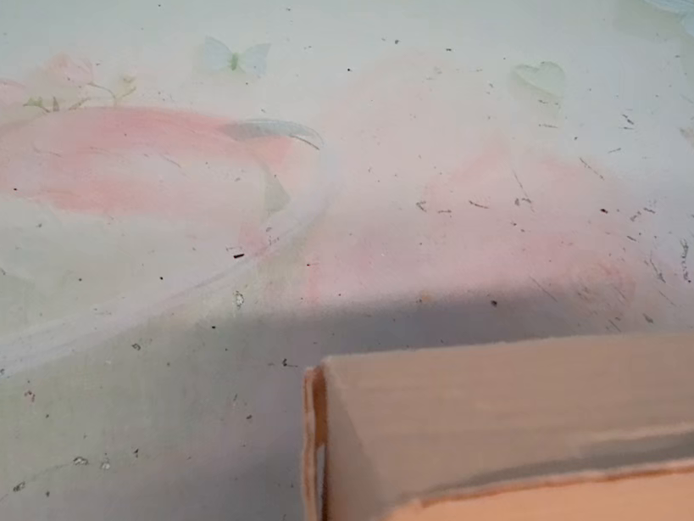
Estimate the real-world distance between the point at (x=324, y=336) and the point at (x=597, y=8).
~35.2 centimeters
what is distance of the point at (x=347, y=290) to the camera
~26.3 centimeters
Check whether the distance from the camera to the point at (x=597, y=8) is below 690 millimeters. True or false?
true
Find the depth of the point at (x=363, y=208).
~29.7 centimeters
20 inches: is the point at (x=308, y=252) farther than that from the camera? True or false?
false
